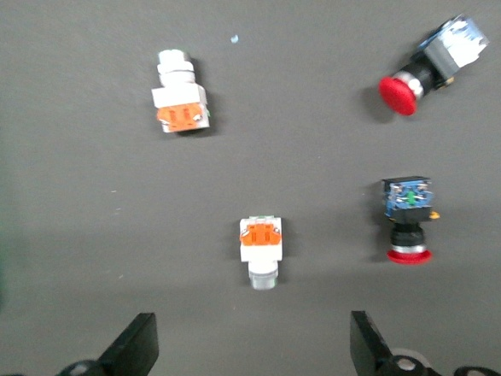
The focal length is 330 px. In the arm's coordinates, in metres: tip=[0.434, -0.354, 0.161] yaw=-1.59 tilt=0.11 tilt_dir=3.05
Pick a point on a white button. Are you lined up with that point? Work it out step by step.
White button: at (260, 248)
Going straight down, the gripper lands at: (264, 251)
Offset right in the picture ≈ -0.003 m
Offset up in the picture ≈ 0.003 m
Picture right, in the arm's axes = (cos(yaw), sin(yaw)) = (cos(-1.59), sin(-1.59)) = (-0.019, -1.000)
Picture up, in the arm's axes = (-sin(yaw), cos(yaw)) = (1.000, -0.019)
Move = offset right × picture right + offset up × picture up = -0.003 × (-0.019, -1.000) + 0.003 × (1.000, -0.019) = (0.003, 0.003) m
New position = tip + move = (0.434, -0.354) + (0.003, 0.003) = (0.437, -0.351) m
Distance to move = √(0.003² + 0.003²) = 0.004 m
Lined up (within 0.02 m)? 0.004 < 0.02, so yes
